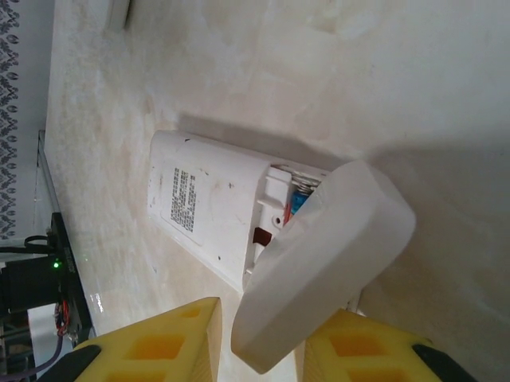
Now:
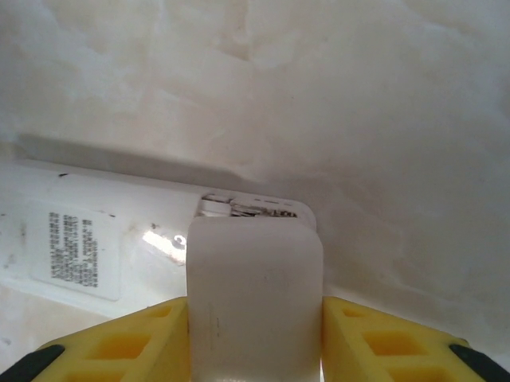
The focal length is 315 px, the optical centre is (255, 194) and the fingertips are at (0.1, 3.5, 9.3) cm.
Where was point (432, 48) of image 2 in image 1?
out of view
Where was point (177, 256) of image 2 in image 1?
[242, 215]
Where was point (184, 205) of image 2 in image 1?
[255, 170]
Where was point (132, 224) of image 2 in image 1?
[217, 182]
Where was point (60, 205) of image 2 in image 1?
[180, 163]
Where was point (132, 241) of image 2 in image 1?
[216, 197]
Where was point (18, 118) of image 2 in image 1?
[178, 101]
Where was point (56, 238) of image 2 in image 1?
[176, 188]
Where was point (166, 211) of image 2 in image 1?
[241, 174]
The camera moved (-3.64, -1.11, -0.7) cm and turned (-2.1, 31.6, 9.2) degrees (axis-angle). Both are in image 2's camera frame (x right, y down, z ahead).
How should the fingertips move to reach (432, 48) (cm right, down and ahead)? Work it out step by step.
In image 1: out of view, so can't triangulate
Depth ≈ 8.7 cm
Right of the camera = (x − centre x) × depth / focal length = (432 − 255) × 8.7 / 315 = 4.9 cm
Down from the camera = (y − centre y) × depth / focal length = (48 − 194) × 8.7 / 315 = -4.0 cm
From the fingertips = (right, down, depth) − fingertips = (4.9, -4.0, 8.7) − (0.1, 3.5, 9.3) = (4.8, -7.5, -0.6) cm
If I closed now, would that point be between the fingertips? no
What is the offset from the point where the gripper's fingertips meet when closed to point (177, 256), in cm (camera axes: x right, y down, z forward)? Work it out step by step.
In image 1: (242, 215)
Lens distortion: small
Without the rotation = (242, 215) rotated by (2.1, -31.6, -9.2) degrees = (48, 225)
Shift in x = 48 − 177 = -129 px
Pixels from centre = 48 − 255 = -207 px
Depth = (focal length × move right − pixels from centre × move ahead) / shift = (315 × (-3.64) − (-207) × (-0.7)) / (-129) = (-1146.6 − 144.9) / (-129) = -1291.5 / (-129) = 10.0 cm
Right of the camera = (x − centre x) × depth / focal length = (177 − 255) × 10.0 / 315 = -2.5 cm
Down from the camera = (y − centre y) × depth / focal length = (256 − 194) × 10.0 / 315 = 2.0 cm
From the fingertips = (right, down, depth) − fingertips = (-2.5, 2.0, 10.0) − (0.1, 3.5, 9.3) = (-2.6, -1.5, 0.7) cm
If I closed now, would that point be between the fingertips? maybe
